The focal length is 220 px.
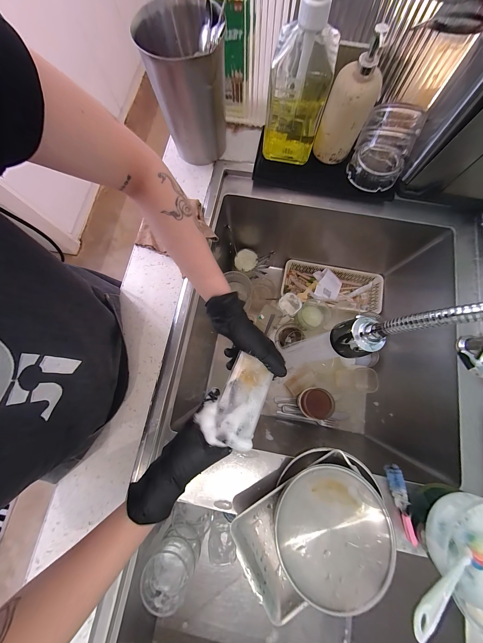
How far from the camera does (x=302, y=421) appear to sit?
635mm

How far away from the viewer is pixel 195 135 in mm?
432

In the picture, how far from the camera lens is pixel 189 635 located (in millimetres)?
524

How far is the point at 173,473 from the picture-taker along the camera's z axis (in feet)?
0.84

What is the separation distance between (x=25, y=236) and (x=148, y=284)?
23.2 cm

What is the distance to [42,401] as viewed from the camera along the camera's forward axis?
0.22 m

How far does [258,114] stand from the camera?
494mm

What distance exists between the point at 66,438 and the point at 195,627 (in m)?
0.66

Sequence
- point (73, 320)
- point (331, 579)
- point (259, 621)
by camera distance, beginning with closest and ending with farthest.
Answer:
point (73, 320) → point (331, 579) → point (259, 621)

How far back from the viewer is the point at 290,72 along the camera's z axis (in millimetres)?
334

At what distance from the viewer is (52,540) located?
1.097 feet

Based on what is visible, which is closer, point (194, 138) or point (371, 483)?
point (371, 483)

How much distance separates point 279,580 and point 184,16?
2.904 feet

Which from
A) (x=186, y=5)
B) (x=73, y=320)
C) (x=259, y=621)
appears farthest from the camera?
(x=259, y=621)

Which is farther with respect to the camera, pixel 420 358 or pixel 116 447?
pixel 420 358

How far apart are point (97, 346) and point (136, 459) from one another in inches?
8.40

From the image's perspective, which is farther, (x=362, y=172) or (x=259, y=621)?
(x=259, y=621)

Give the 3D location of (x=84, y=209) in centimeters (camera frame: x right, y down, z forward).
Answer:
(-90.8, -64.9, 125.1)

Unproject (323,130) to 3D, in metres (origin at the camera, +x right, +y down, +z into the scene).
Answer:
(0.162, -0.376, 0.424)

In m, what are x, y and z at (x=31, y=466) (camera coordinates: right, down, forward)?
(-0.223, 0.154, 0.229)

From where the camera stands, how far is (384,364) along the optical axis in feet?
1.99

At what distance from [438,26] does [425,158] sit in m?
0.16

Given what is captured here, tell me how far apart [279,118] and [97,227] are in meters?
1.35
